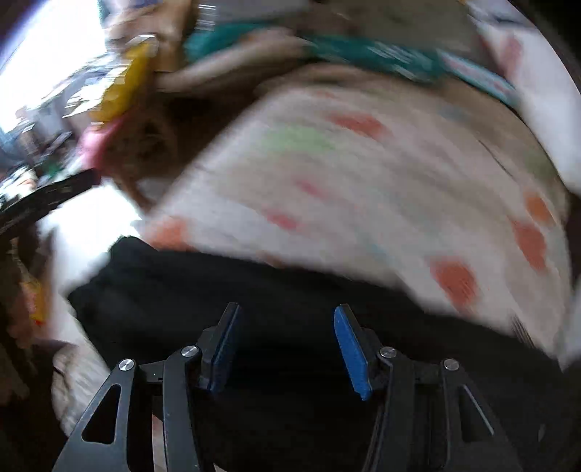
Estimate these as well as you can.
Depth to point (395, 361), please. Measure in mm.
67
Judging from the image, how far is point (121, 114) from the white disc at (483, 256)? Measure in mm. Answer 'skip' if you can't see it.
skip
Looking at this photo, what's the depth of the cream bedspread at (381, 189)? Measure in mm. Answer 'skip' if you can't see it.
225
